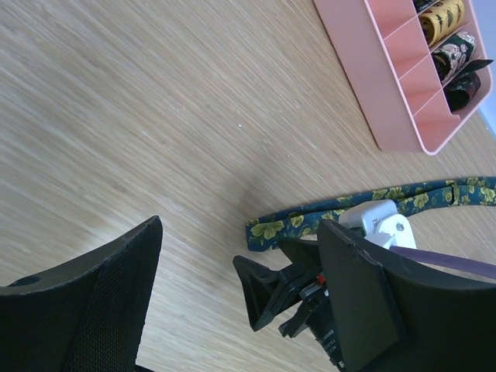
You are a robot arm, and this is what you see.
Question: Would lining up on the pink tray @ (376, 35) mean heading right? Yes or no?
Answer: yes

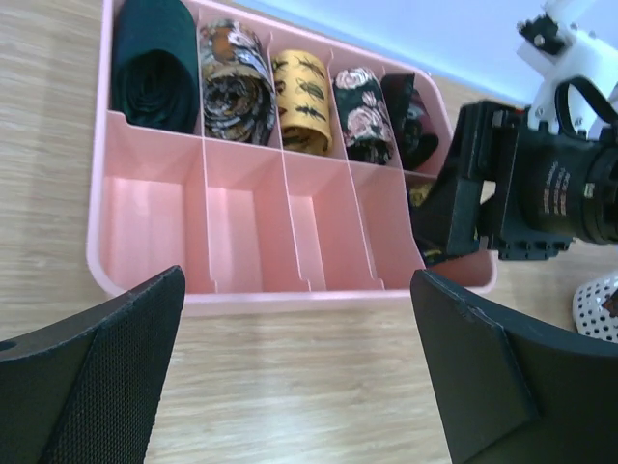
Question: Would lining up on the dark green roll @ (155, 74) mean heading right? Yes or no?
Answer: no

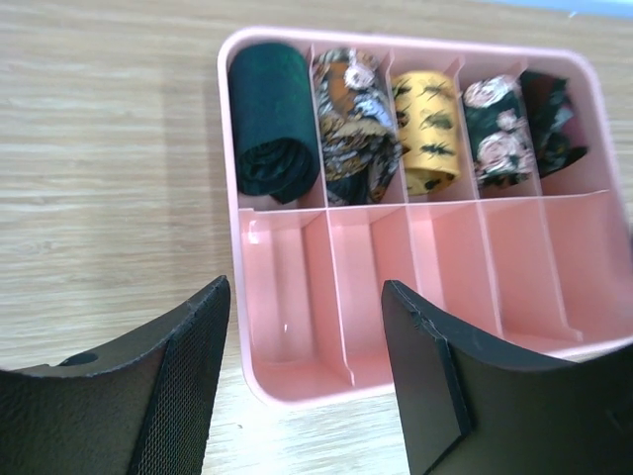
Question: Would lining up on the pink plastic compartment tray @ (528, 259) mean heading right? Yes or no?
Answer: yes

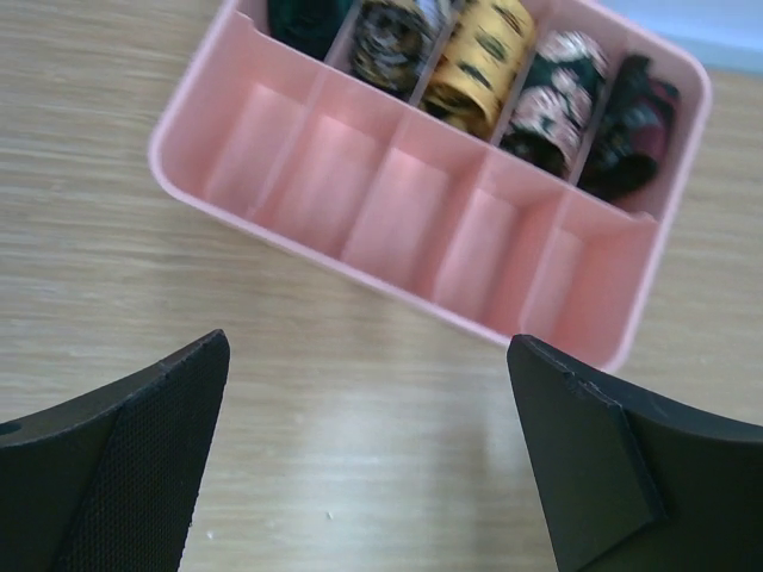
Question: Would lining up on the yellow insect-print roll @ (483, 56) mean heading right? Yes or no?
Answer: yes

